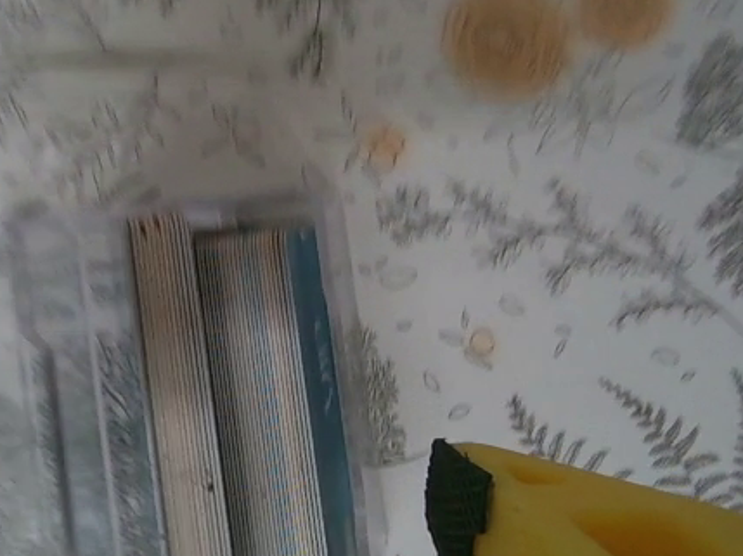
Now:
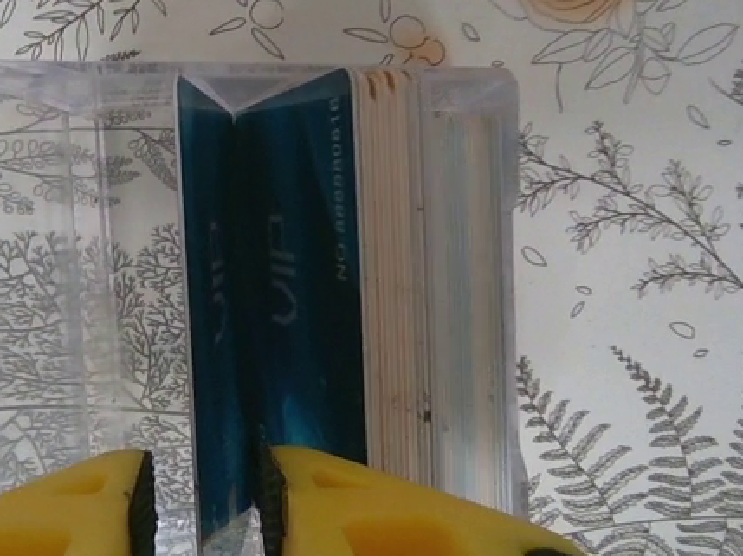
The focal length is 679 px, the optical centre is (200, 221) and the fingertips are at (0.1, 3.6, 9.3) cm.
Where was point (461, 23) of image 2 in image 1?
[416, 114]
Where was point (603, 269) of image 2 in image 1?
[579, 309]
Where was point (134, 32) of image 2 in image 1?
[139, 163]
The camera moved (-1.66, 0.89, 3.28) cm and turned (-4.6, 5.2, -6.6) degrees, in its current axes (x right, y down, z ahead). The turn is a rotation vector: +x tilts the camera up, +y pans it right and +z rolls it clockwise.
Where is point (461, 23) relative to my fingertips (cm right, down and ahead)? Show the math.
Same point in image 1: (416, 114)
Lens distortion: small
Without the rotation = (416, 114) rotated by (4.6, -5.2, 6.6) degrees = (366, 83)
Shift in x = 366 - 461 = -95 px
Pixels from centre = 366 - 200 = 166 px
Depth = (focal length × move right - pixels from centre × move ahead) / shift = (679 × (-1.66) - 166 × 3.28) / (-95) = (-1127.14 - 544.48) / (-95) = -1671.62 / (-95) = 17.6 cm
Right of the camera = (x - centre x) × depth / focal length = (461 - 200) × 17.6 / 679 = 6.8 cm
Down from the camera = (y - centre y) × depth / focal length = (23 - 221) × 17.6 / 679 = -5.1 cm
Offset = (right, down, depth) - fingertips = (6.8, -5.1, 17.6) - (0.1, 3.6, 9.3) = (6.7, -8.7, 8.3) cm
Is that point where the fingertips would close? no
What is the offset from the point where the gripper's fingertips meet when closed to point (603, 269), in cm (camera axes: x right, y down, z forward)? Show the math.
Same point in image 1: (579, 309)
Lens distortion: small
Without the rotation = (579, 309) rotated by (4.6, -5.2, 6.6) degrees = (490, 289)
Shift in x = 490 - 603 = -113 px
Pixels from centre = 490 - 200 = 290 px
Depth = (focal length × move right - pixels from centre × move ahead) / shift = (679 × (-1.66) - 290 × 3.28) / (-113) = (-1127.14 - 951.2) / (-113) = -2078.34 / (-113) = 18.4 cm
Right of the camera = (x - centre x) × depth / focal length = (603 - 200) × 18.4 / 679 = 10.9 cm
Down from the camera = (y - centre y) × depth / focal length = (269 - 221) × 18.4 / 679 = 1.3 cm
Offset = (right, down, depth) - fingertips = (10.9, 1.3, 18.4) - (0.1, 3.6, 9.3) = (10.8, -2.3, 9.1) cm
Is that point where the fingertips would close? no
